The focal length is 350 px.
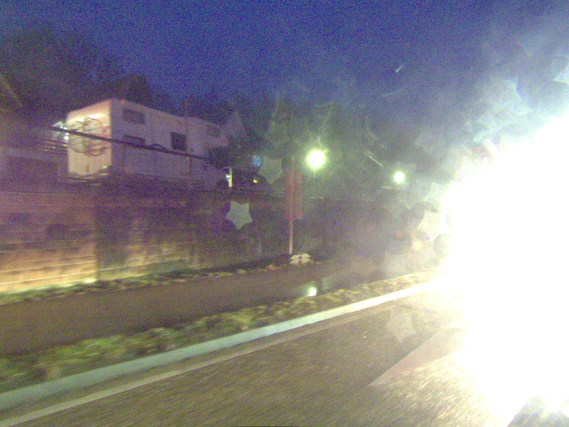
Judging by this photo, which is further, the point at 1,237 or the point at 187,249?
the point at 187,249

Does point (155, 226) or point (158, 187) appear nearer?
point (155, 226)

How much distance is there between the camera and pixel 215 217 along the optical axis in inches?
397

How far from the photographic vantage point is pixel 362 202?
75.9ft

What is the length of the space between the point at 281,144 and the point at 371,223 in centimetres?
2718

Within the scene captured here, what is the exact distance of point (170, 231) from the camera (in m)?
8.53

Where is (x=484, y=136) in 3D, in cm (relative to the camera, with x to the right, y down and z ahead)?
(1150, -429, 2091)

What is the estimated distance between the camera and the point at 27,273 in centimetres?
570

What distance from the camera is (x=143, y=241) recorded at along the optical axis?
778 cm

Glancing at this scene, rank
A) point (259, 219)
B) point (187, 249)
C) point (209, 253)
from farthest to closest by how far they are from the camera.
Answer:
1. point (259, 219)
2. point (209, 253)
3. point (187, 249)

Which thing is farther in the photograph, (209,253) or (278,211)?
(278,211)

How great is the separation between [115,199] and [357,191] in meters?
18.0

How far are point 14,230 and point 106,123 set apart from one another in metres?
4.99

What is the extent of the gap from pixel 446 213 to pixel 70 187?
55.8m

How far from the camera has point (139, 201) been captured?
25.8ft

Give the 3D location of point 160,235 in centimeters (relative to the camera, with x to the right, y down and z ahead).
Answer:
(-295, 49, 825)

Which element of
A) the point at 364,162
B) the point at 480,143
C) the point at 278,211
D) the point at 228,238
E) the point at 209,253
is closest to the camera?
the point at 209,253

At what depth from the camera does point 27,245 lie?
5.71 metres

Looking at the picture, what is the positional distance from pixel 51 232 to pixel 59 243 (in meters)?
0.25

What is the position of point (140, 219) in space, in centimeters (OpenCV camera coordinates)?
(-324, 13, 781)

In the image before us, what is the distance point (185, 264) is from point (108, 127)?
4414 mm

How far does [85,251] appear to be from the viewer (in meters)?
6.62

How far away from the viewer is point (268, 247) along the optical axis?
41.2 ft
